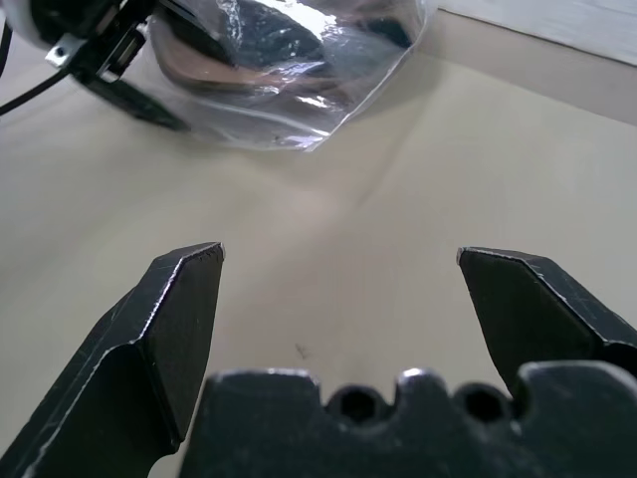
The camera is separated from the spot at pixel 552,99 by 27.6 centimetres.
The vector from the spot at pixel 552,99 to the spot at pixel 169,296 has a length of 30.6 centimetres.
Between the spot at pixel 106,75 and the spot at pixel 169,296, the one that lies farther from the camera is the spot at pixel 106,75.
